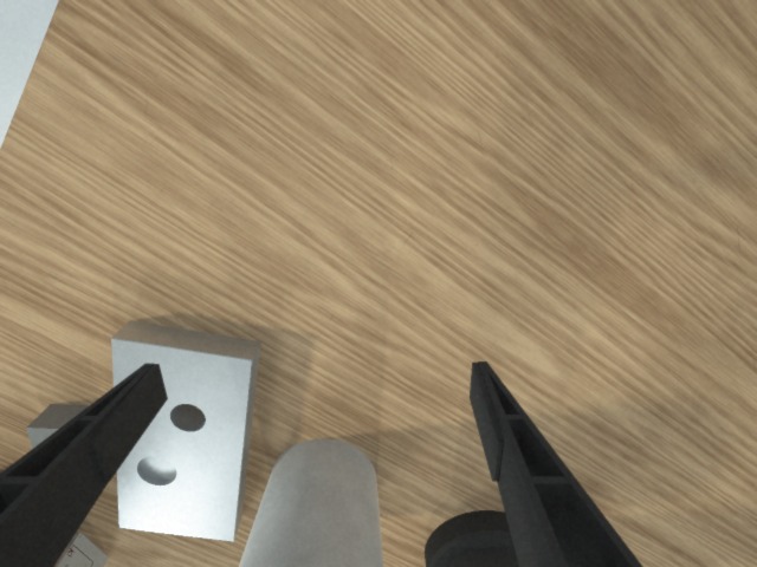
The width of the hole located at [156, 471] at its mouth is 0.026 m.
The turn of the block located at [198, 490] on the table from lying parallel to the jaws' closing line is 78°.
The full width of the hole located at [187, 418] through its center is 0.022 m.
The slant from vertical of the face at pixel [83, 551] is 0°.
